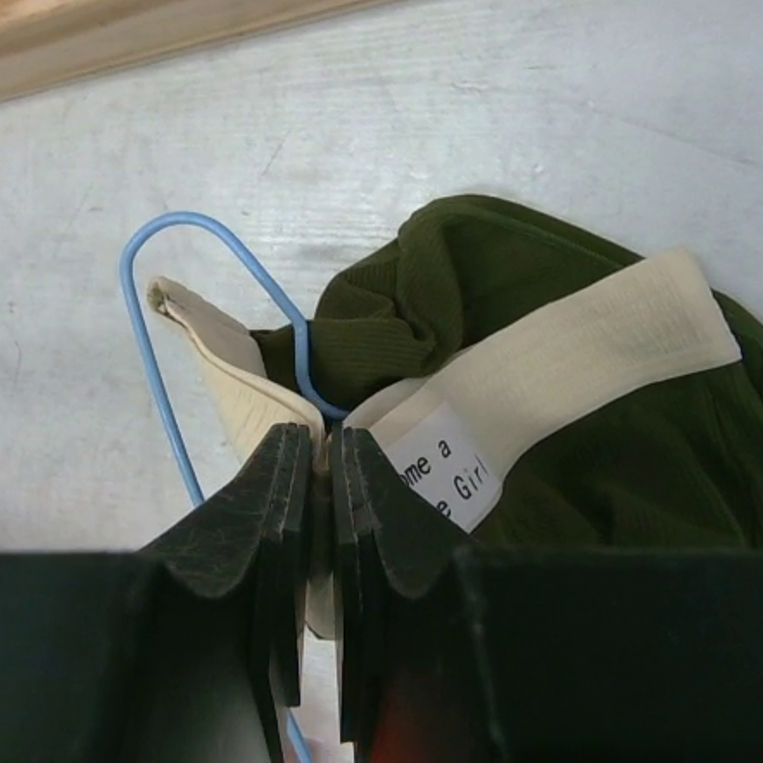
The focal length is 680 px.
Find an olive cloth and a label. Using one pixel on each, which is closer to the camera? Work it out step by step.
Olive cloth: at (693, 461), depth ≈ 19.4 cm
Label: at (435, 460), depth ≈ 15.7 cm
Comparison: 15.7 < 19.4
Answer: label
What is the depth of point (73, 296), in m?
0.28
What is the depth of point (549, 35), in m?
0.22
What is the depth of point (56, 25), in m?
0.23
